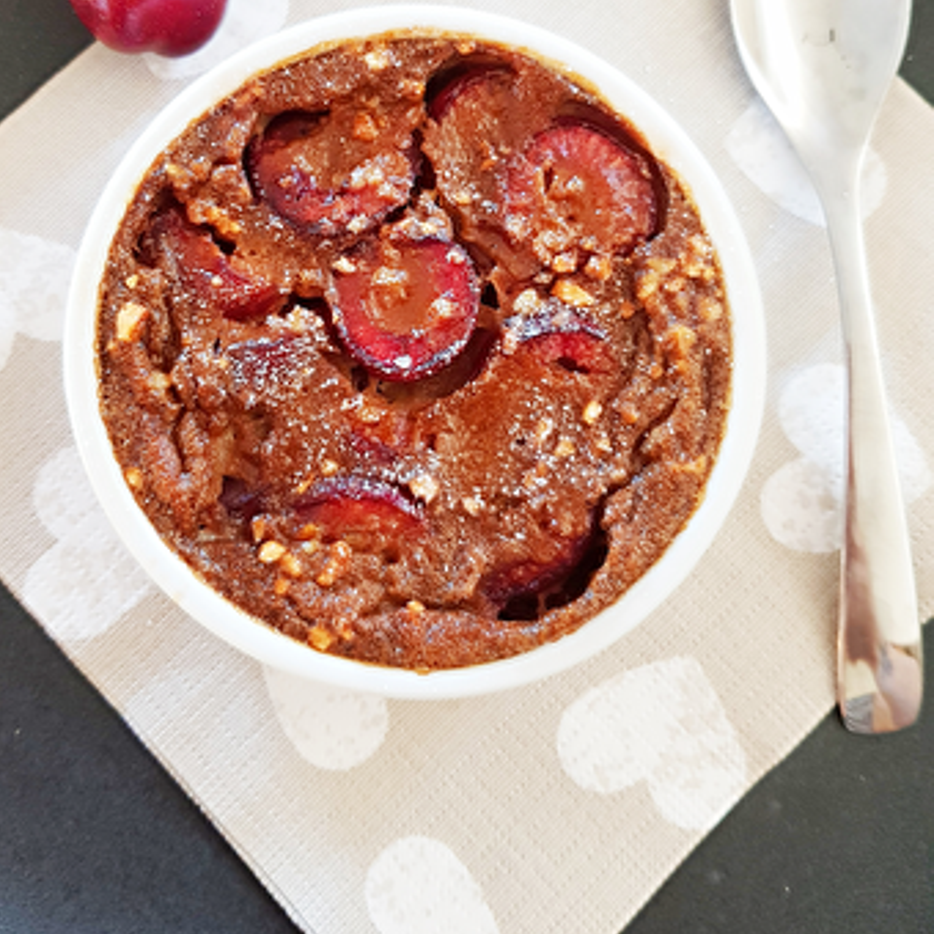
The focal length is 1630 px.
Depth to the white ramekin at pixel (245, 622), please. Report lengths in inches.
8.4
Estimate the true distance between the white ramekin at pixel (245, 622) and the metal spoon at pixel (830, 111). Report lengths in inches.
4.4
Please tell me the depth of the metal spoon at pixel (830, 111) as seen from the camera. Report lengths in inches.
9.5
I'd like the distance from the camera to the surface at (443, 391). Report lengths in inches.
8.7
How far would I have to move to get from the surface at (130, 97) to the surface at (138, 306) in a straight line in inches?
1.6
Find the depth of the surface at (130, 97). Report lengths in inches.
9.4
